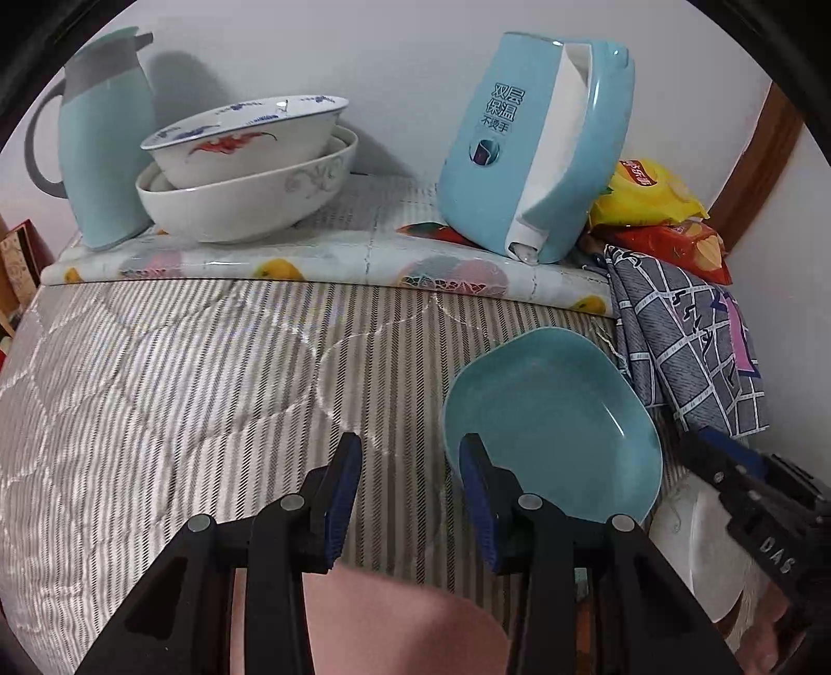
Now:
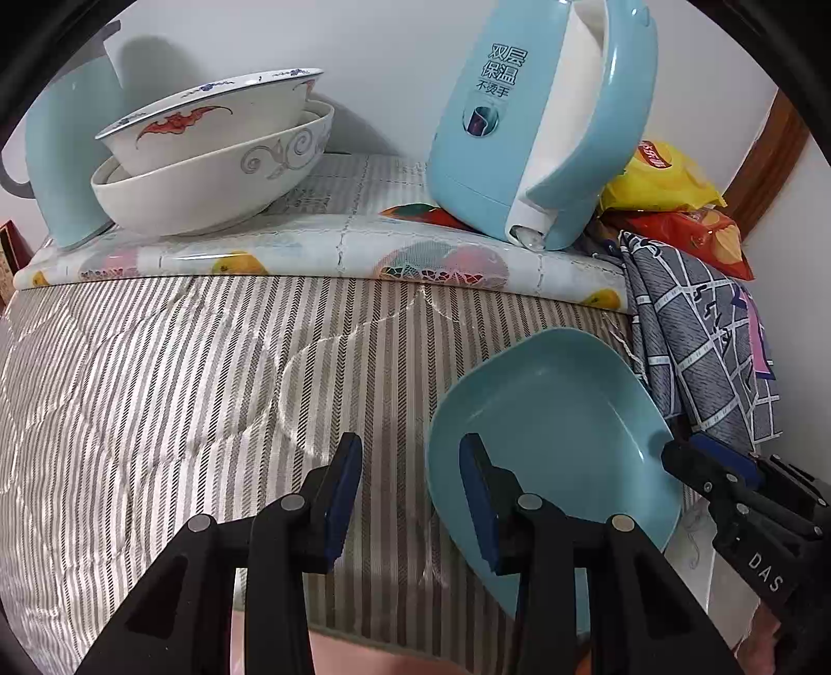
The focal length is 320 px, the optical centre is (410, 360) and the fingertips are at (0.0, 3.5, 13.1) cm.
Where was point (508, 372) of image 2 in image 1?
[507, 362]
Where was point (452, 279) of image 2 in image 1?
[460, 287]
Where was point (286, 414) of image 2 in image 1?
[323, 395]
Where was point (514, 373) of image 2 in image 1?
[511, 363]
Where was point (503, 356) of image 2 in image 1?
[501, 350]
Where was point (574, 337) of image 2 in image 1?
[563, 336]
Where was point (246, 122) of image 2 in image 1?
[287, 146]
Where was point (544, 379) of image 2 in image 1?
[538, 369]
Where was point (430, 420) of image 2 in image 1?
[443, 402]
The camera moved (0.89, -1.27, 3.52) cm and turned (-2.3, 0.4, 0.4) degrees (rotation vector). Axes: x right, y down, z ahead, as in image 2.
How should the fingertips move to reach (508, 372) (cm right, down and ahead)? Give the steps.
In image 1: (507, 362)
Lens distortion: small
Corrected for the turn = (507, 362) rotated by (2.3, -0.4, -0.4) degrees = (505, 348)
Shift in y = 348 - 372 = -24 px
Pixels from centre = 348 - 360 = -12 px
Depth = (focal length × move down - pixels from centre × move ahead) / shift = (320 × (-1.27) - (-12) × 3.52) / (-24) = (-406.4 - (-42.24)) / (-24) = -364.16 / (-24) = 15.2 cm
Right of the camera = (x - centre x) × depth / focal length = (508 - 410) × 15.2 / 320 = 4.7 cm
Down from the camera = (y - centre y) × depth / focal length = (372 - 360) × 15.2 / 320 = 0.6 cm
From the fingertips = (right, down, depth) - fingertips = (4.7, 0.6, 15.2) - (0.0, 3.5, 13.1) = (4.7, -2.9, 2.1) cm
Would the fingertips close on that exact spot? no
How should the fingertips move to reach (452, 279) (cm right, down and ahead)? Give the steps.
In image 1: (460, 287)
Lens distortion: small
Corrected for the turn = (460, 287) rotated by (2.3, -0.4, -0.4) degrees = (458, 273)
Shift in x = 458 - 452 = 6 px, too small to triangulate
Estimated depth ≈ 18.4 cm
Right of the camera ≈ 2.5 cm
Down from the camera ≈ -4.8 cm
From the fingertips = (right, down, depth) - fingertips = (2.5, -4.8, 18.4) - (0.0, 3.5, 13.1) = (2.5, -8.3, 5.3) cm
Would the fingertips close on that exact spot? no
